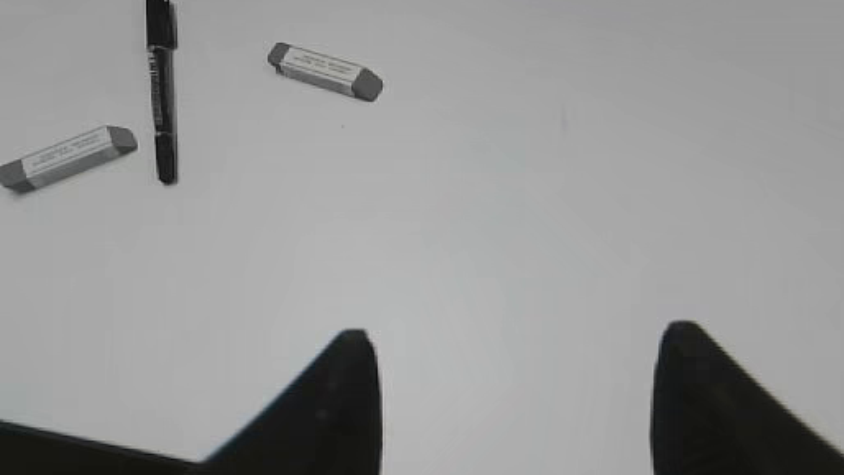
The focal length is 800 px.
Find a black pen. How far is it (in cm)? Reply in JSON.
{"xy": [158, 9], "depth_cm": 47.3}
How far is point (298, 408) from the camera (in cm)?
9.3
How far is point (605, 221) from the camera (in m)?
0.41
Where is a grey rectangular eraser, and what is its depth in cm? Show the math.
Pixel: (345, 78)
Edge pixels: (270, 55), (382, 88)
Apparent span = √((382 - 270)² + (88 - 55)²) = 117 px
Real span ≈ 6.6 cm
Distance from the camera = focal length × real span / apparent span = 800 × 6.6 / 117 = 45.1 cm
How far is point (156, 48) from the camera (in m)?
0.46
